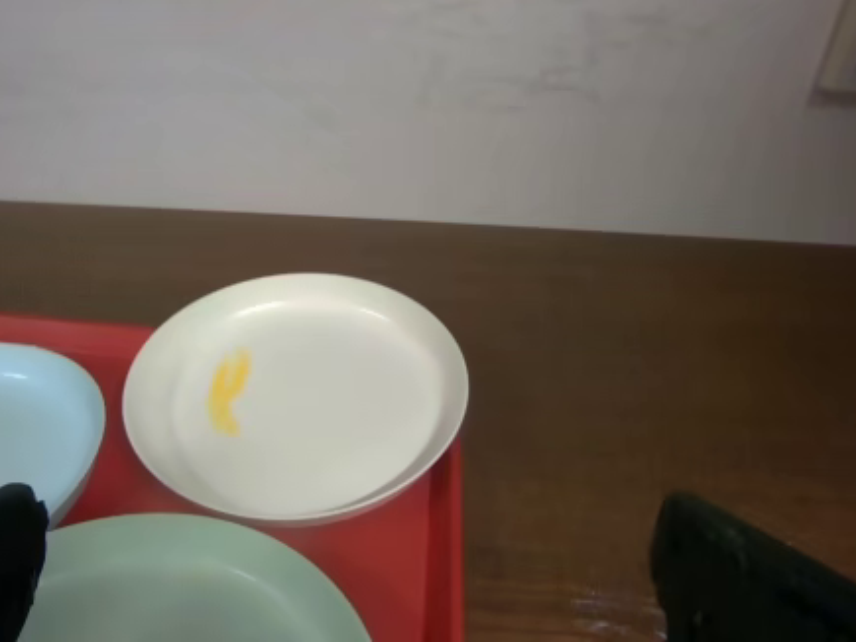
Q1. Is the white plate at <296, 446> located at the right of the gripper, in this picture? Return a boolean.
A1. false

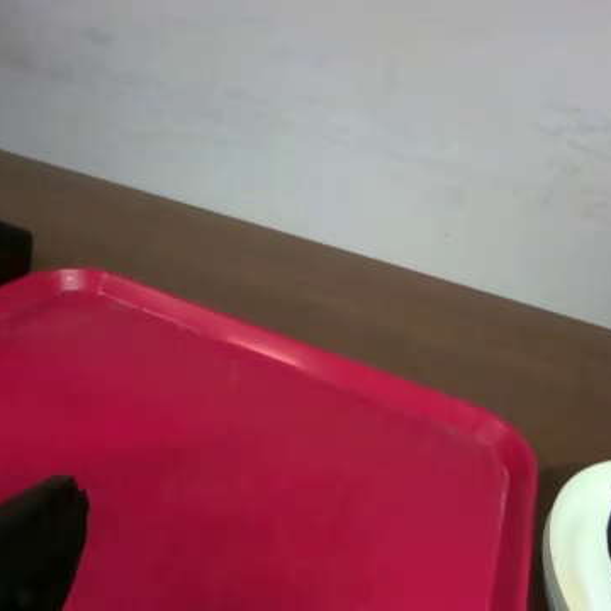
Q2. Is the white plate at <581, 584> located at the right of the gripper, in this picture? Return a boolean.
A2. true

